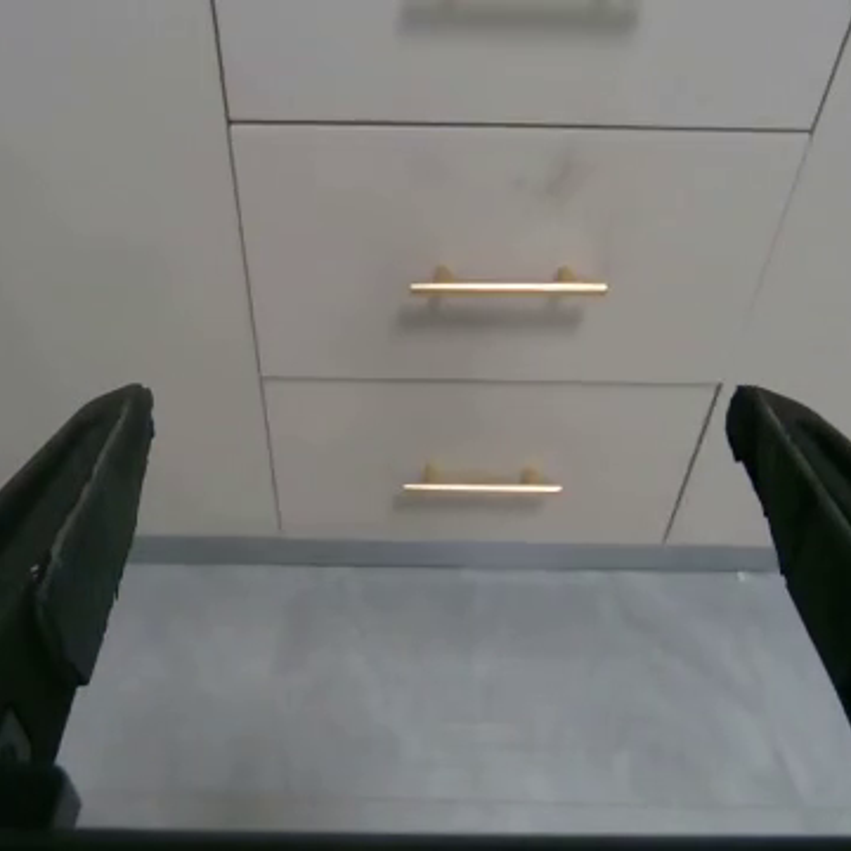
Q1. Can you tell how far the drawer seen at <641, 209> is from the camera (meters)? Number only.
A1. 0.596

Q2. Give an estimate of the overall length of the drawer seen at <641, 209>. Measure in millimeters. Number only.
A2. 419

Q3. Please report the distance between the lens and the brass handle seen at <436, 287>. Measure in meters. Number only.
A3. 0.633

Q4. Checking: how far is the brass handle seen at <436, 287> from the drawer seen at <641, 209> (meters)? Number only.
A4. 0.170

